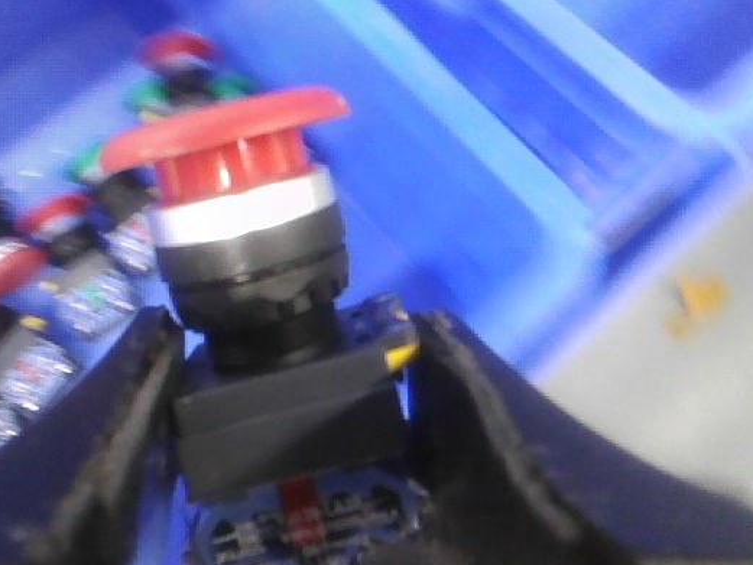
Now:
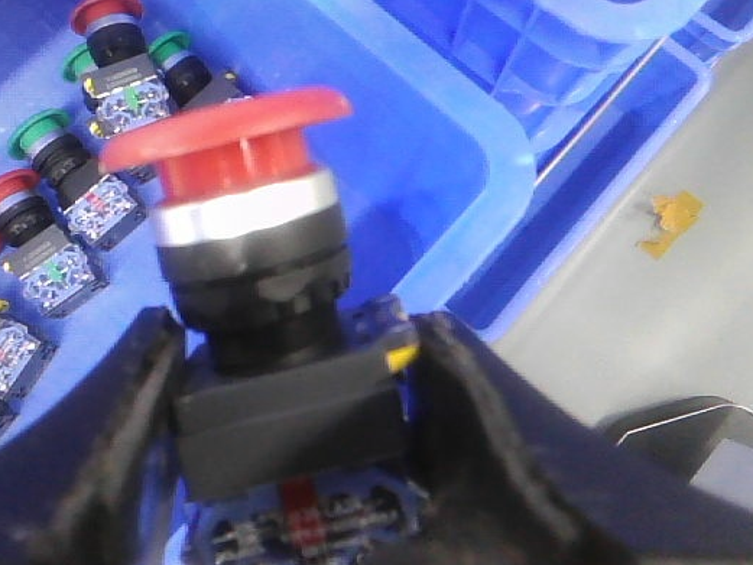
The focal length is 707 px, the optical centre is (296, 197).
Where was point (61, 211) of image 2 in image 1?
[101, 235]
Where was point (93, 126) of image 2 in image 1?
hidden
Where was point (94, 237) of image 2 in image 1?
[133, 264]
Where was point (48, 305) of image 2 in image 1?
[81, 327]
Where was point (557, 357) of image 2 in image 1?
hidden
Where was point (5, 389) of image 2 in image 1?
[31, 407]
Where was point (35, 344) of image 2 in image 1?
[64, 365]
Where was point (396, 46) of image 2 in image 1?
[462, 113]
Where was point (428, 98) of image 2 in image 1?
[489, 167]
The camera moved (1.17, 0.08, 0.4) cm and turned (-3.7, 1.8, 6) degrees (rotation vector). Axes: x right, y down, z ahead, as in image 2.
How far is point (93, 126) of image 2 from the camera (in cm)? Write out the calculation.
In image 1: hidden, so can't triangulate
Depth ≈ 39.3 cm
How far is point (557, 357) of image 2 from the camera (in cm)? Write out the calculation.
In image 1: hidden, so can't triangulate
Depth ≈ 107.5 cm
